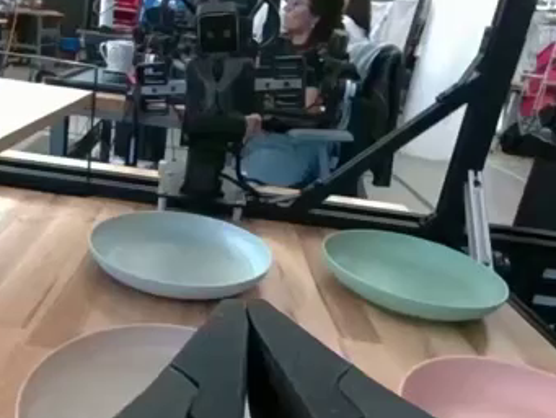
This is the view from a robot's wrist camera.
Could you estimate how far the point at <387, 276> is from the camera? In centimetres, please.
65.7 centimetres
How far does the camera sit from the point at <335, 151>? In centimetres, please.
206.8 centimetres
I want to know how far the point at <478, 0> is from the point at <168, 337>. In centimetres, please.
446.6 centimetres
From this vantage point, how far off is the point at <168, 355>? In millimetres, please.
407 millimetres
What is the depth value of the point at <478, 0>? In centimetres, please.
425.5 centimetres
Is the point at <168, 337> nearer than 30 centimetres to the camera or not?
no
